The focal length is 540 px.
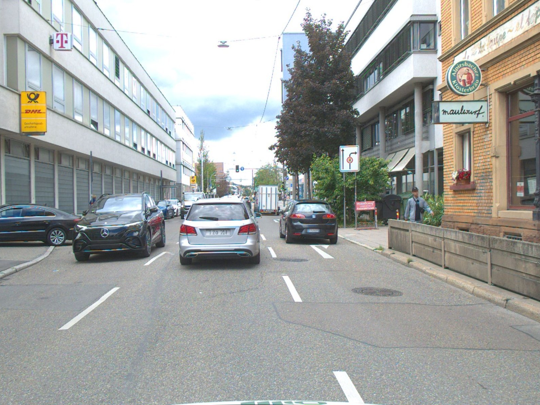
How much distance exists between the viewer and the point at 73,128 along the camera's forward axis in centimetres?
2943

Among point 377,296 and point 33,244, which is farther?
point 33,244

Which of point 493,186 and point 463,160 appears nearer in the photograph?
point 493,186

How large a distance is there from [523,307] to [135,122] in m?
43.4

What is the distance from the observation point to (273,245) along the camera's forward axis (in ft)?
56.0

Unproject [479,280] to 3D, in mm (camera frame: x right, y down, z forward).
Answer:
(3635, 1297, 9555)

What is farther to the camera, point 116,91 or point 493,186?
point 116,91

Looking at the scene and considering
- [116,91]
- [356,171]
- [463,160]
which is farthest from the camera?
[116,91]

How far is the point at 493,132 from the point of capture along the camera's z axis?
510 inches

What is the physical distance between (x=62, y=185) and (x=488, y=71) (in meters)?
24.4

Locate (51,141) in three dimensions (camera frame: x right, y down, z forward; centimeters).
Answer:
(-1055, -278, 2598)

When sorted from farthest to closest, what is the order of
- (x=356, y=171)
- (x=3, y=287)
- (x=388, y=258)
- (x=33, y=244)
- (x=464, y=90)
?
(x=356, y=171) > (x=33, y=244) > (x=388, y=258) > (x=464, y=90) > (x=3, y=287)

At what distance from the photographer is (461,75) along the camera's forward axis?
12859mm

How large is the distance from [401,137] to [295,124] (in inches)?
265

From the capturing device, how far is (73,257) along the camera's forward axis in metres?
15.7

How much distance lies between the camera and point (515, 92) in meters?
12.6

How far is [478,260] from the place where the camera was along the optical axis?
9.85 metres

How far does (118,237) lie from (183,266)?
2.84 m

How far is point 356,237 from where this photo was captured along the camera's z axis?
20.7m

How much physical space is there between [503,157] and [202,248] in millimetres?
7120

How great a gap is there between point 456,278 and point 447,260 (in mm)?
1215

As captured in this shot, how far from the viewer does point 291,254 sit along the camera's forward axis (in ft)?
47.5

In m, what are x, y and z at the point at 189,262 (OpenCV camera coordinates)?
(-1.81, 1.29, 12.23)
